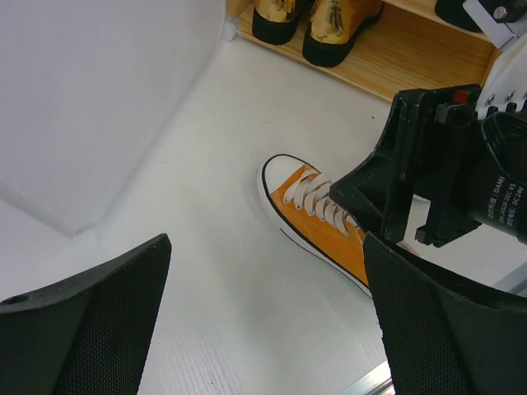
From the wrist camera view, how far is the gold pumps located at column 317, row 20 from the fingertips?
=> about 41.8 centimetres
